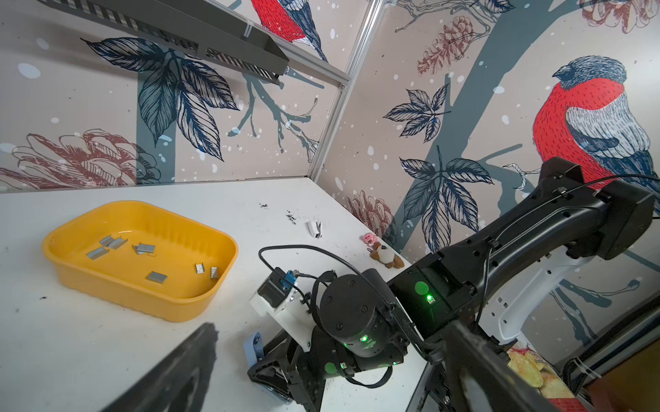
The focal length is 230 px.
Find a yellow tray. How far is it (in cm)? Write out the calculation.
Pixel: (120, 266)
Edge pixels: (120, 304), (155, 206)
Apparent size = sqrt((155 - 120)**2 + (304 - 206)**2) = 104 px
True size ~ 17.4 cm
Distance from the camera = focal length * true size / apparent size = 230 * 17.4 / 104 = 38.5 cm
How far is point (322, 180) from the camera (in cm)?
108.0
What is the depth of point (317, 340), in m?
0.279
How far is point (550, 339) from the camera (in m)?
0.644
